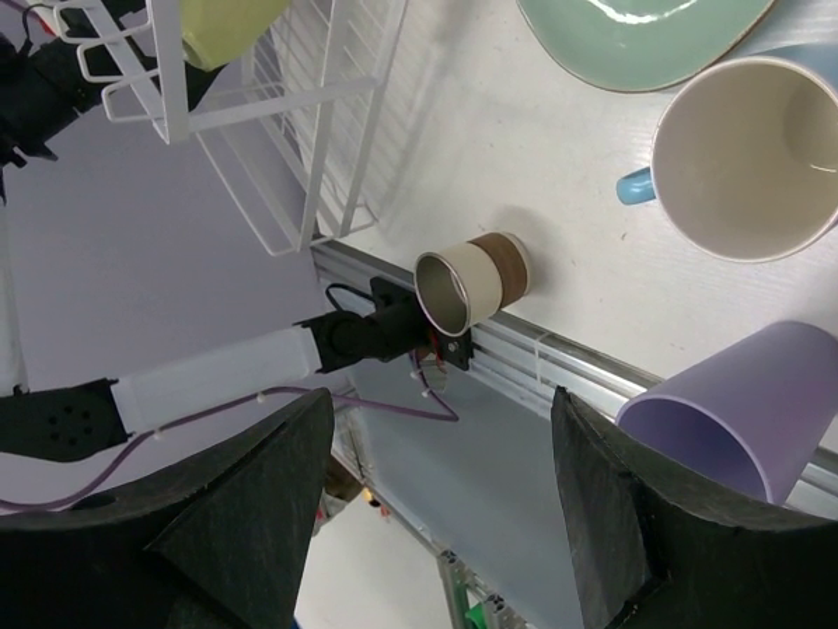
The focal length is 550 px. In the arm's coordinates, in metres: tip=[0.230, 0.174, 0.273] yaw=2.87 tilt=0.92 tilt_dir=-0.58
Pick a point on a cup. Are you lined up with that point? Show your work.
Cup: pixel (777, 140)
Going straight down, the gripper lands at: (791, 210)
Offset right in the image ≈ -0.034 m
Offset up in the image ≈ 0.015 m
Image right, in the arm's axes = (cos(yaw), sin(yaw)) = (cos(2.87), sin(2.87)) = (-0.963, 0.268)
Image up, in the arm's axes = (-sin(yaw), cos(yaw)) = (-0.268, -0.963)
Move = offset right × image right + offset up × image up = -0.034 × (-0.963, 0.268) + 0.015 × (-0.268, -0.963) = (0.029, -0.024) m
New position = tip + move = (0.230, 0.174) + (0.029, -0.024) = (0.259, 0.150) m
Distance to move = √(0.029² + (-0.024)²) = 0.038 m
Lined up (within 0.02 m)? 0.038 ≥ 0.02, so no
